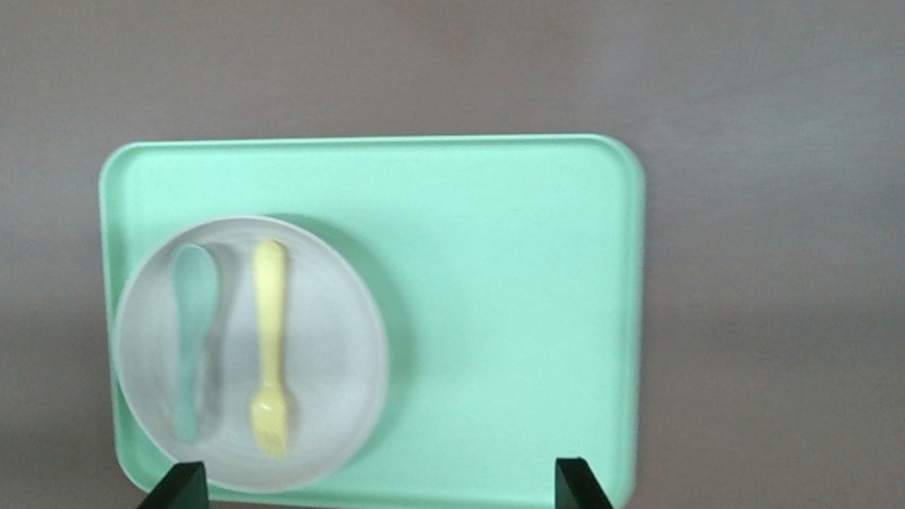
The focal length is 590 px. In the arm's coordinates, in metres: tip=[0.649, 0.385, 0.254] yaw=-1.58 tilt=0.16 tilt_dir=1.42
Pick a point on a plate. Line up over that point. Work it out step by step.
Plate: pixel (334, 326)
Going straight down, the gripper lands at: (458, 306)
Gap right in the image: about -0.087 m
Gap up in the image: about -0.016 m
Image right, in the arm's axes = (cos(yaw), sin(yaw)) = (cos(-1.58), sin(-1.58)) = (-0.009, -1.000)
Image up, in the arm's axes = (-sin(yaw), cos(yaw)) = (1.000, -0.009)
Move = gap right * image right + gap up * image up = -0.087 * (-0.009, -1.000) + (-0.016) * (1.000, -0.009) = (-0.015, 0.087) m
Goal = tip + move = (0.649, 0.385) + (-0.015, 0.087) = (0.634, 0.472) m
Distance to move = sqrt((-0.015)^2 + 0.087^2) = 0.088 m
Lined up to begin with (within 0.02 m)? 0.088 >= 0.02, so no
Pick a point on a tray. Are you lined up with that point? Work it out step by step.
Tray: pixel (494, 247)
Going straight down, the gripper lands at: (458, 306)
Gap right in the image: about 0.026 m
Gap up in the image: about 0.040 m
Image right, in the arm's axes = (cos(yaw), sin(yaw)) = (cos(-1.58), sin(-1.58)) = (-0.009, -1.000)
Image up, in the arm's axes = (-sin(yaw), cos(yaw)) = (1.000, -0.009)
Move = gap right * image right + gap up * image up = 0.026 * (-0.009, -1.000) + 0.040 * (1.000, -0.009) = (0.040, -0.026) m
Goal = tip + move = (0.649, 0.385) + (0.040, -0.026) = (0.689, 0.359) m
Distance to move = sqrt(0.040^2 + (-0.026)^2) = 0.048 m
Lined up (within 0.02 m)? 0.048 >= 0.02, so no
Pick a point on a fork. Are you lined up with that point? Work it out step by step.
Fork: pixel (267, 407)
Going straight down, the gripper lands at: (458, 306)
Gap right in the image: about -0.135 m
Gap up in the image: about -0.073 m
Image right, in the arm's axes = (cos(yaw), sin(yaw)) = (cos(-1.58), sin(-1.58)) = (-0.009, -1.000)
Image up, in the arm's axes = (-sin(yaw), cos(yaw)) = (1.000, -0.009)
Move = gap right * image right + gap up * image up = -0.135 * (-0.009, -1.000) + (-0.073) * (1.000, -0.009) = (-0.072, 0.136) m
Goal = tip + move = (0.649, 0.385) + (-0.072, 0.136) = (0.577, 0.521) m
Distance to move = sqrt((-0.072)^2 + 0.136^2) = 0.154 m
Lined up (within 0.02 m)? 0.154 >= 0.02, so no
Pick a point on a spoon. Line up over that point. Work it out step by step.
Spoon: pixel (195, 267)
Going straight down, the gripper lands at: (458, 306)
Gap right in the image: about -0.179 m
Gap up in the image: about 0.028 m
Image right, in the arm's axes = (cos(yaw), sin(yaw)) = (cos(-1.58), sin(-1.58)) = (-0.009, -1.000)
Image up, in the arm's axes = (-sin(yaw), cos(yaw)) = (1.000, -0.009)
Move = gap right * image right + gap up * image up = -0.179 * (-0.009, -1.000) + 0.028 * (1.000, -0.009) = (0.030, 0.179) m
Goal = tip + move = (0.649, 0.385) + (0.030, 0.179) = (0.679, 0.564) m
Distance to move = sqrt(0.030^2 + 0.179^2) = 0.181 m
Lined up to begin with (within 0.02 m)? 0.181 >= 0.02, so no
